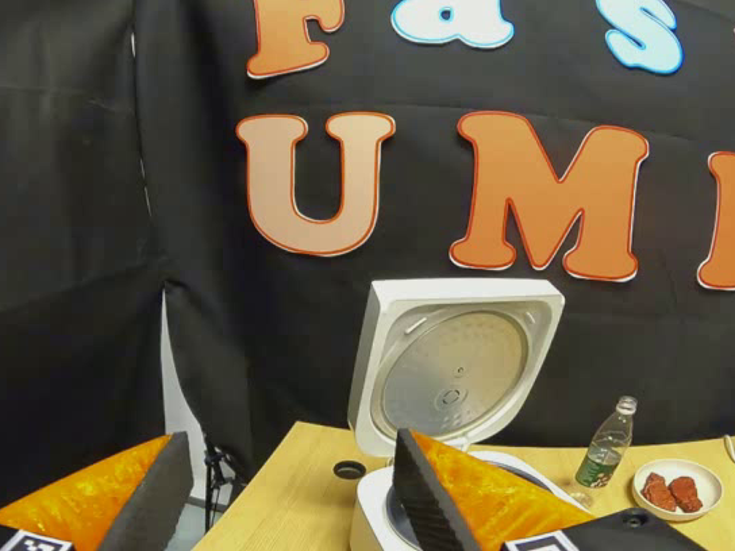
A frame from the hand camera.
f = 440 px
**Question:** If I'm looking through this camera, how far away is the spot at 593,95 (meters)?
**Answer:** 0.658 m

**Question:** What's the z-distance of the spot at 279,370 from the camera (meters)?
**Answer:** 0.935 m

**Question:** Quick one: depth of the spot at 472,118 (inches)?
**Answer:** 27.5 in

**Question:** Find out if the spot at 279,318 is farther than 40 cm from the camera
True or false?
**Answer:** true

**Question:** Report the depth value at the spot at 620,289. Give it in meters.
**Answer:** 0.717 m

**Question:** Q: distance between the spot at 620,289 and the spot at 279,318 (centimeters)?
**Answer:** 69.2 cm

